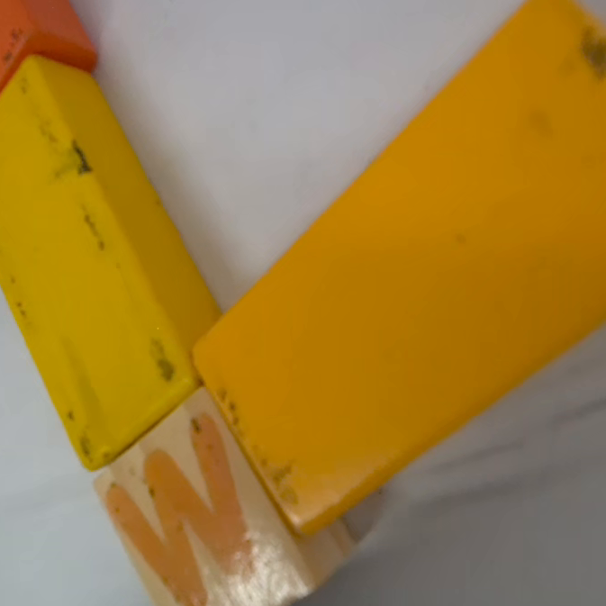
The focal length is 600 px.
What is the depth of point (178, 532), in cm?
8.7
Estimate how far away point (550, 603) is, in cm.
7.8
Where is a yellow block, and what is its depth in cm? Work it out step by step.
Pixel: (554, 187)
Edge pixels: (378, 157), (534, 371)
Size in pixels = sqrt((534 - 378)^2 + (371 - 157)^2) = 265 px
Actual size: about 2.7 cm
Distance = focal length * actual size / size in pixels = 600 * 2.7 / 265 = 6.1 cm
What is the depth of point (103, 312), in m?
0.091
